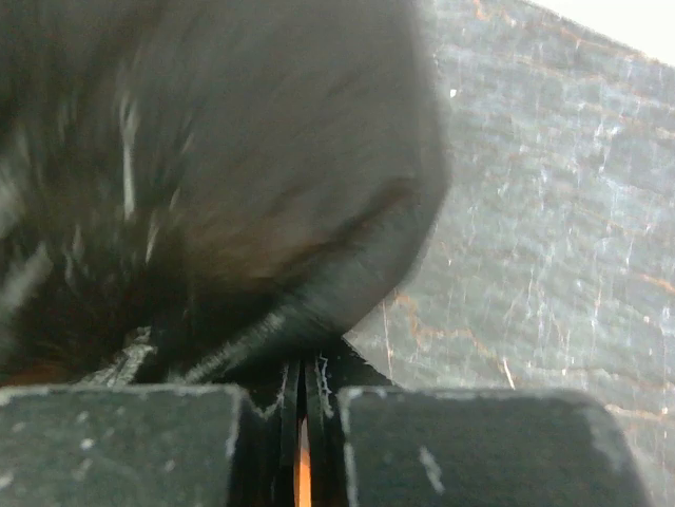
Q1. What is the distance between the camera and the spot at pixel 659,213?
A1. approx. 34.8 centimeters

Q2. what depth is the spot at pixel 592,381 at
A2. approx. 30.9 centimeters

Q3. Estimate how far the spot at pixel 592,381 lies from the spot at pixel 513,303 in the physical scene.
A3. approx. 6.9 centimeters

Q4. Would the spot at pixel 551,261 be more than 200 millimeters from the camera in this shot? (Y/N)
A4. Y

